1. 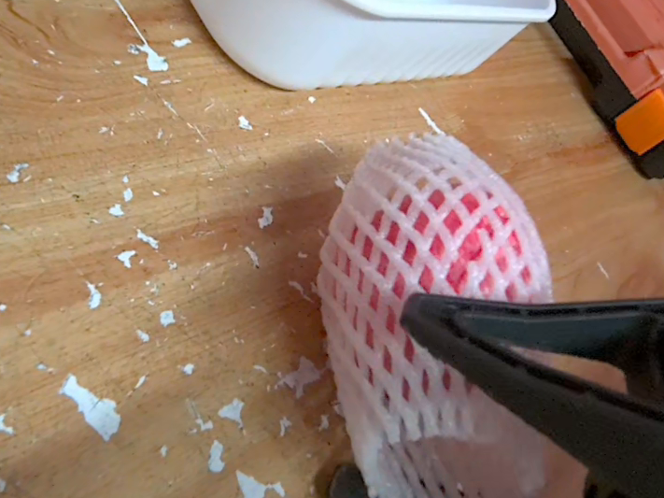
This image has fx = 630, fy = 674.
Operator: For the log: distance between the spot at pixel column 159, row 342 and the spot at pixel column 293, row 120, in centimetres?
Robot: 13.3 cm
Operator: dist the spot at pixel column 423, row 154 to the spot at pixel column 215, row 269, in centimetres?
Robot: 8.1 cm
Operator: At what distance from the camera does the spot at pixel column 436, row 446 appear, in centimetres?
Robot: 18.8 cm
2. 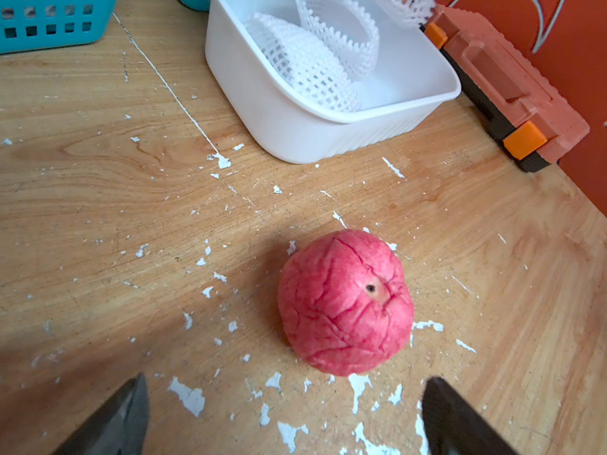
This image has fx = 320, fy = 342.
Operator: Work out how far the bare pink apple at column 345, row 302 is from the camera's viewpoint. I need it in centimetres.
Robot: 14.8 cm
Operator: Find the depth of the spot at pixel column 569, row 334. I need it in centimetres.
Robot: 32.1 cm
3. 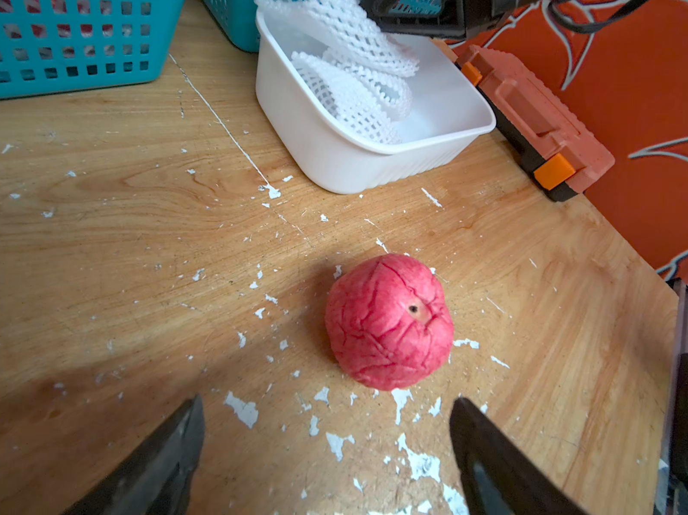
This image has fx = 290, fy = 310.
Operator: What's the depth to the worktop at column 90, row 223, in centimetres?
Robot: 15.2 cm
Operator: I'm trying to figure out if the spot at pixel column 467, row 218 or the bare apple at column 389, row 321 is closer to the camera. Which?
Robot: The bare apple at column 389, row 321
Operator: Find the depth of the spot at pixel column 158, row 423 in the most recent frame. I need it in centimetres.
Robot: 12.9 cm
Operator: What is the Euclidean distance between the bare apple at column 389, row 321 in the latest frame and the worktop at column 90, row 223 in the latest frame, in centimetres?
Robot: 16.8 cm
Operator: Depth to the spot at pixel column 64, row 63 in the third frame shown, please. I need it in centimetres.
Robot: 16.0 cm
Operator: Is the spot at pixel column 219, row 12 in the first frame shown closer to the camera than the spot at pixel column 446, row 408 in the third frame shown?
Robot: No
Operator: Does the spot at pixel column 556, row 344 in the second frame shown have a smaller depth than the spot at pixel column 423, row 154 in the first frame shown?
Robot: No
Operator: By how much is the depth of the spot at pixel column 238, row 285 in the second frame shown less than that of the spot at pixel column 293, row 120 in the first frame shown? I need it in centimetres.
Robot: 10.0 cm
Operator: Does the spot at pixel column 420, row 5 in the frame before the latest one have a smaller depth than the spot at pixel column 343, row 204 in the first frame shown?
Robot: No
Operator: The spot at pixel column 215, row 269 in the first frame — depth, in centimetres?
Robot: 22.1 cm
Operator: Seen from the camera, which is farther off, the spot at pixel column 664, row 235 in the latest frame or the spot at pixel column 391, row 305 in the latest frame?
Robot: The spot at pixel column 664, row 235 in the latest frame
